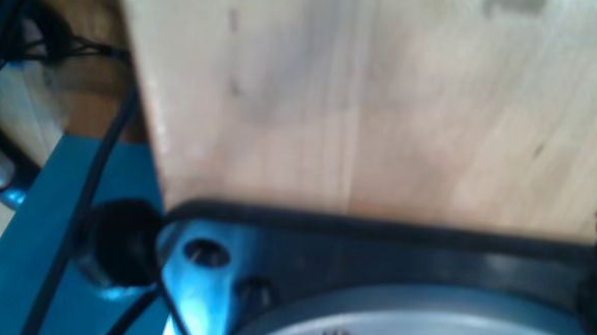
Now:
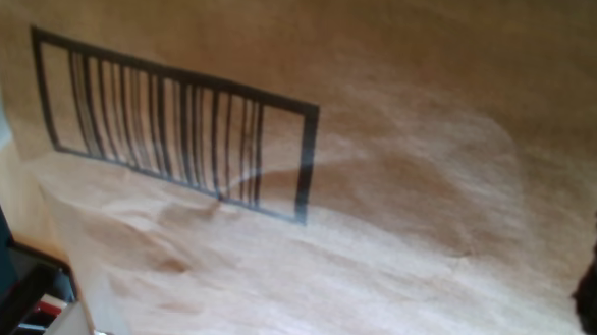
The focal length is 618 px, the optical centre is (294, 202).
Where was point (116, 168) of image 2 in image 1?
out of view
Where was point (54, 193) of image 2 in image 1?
out of view
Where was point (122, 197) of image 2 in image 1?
out of view
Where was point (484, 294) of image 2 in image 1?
out of view
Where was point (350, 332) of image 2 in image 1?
out of view
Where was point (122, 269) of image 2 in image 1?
out of view
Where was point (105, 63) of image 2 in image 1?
out of view
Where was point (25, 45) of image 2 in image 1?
out of view
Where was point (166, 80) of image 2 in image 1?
out of view
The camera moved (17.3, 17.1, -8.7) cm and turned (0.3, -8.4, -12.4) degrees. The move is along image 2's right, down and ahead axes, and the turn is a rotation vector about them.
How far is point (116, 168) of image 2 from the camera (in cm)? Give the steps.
In image 1: out of view, so can't triangulate
Depth ≈ 17.4 cm
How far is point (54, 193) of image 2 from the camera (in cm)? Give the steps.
In image 1: out of view, so can't triangulate
Depth ≈ 20.4 cm
